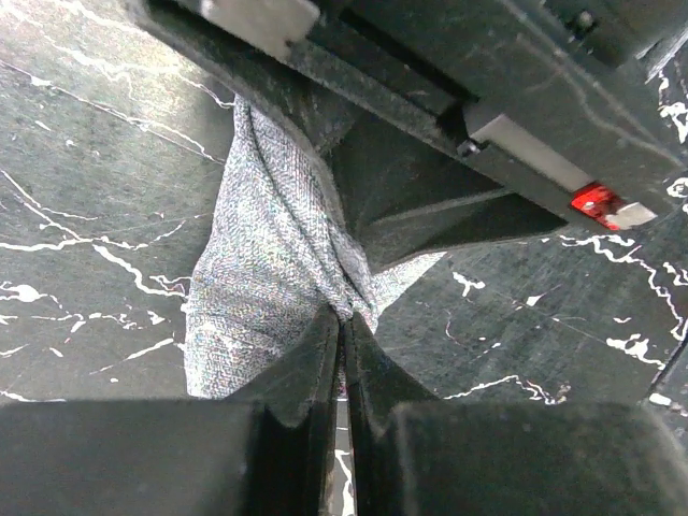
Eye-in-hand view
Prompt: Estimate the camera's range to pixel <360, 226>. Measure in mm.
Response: Around 131 millimetres

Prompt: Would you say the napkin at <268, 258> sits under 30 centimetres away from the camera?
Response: Yep

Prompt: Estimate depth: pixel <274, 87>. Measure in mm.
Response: Around 75 millimetres

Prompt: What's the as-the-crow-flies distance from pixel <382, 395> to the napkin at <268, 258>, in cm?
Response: Around 7.1 centimetres

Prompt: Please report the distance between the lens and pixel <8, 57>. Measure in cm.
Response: Around 13.5 centimetres

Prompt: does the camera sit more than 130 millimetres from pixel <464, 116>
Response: Nope

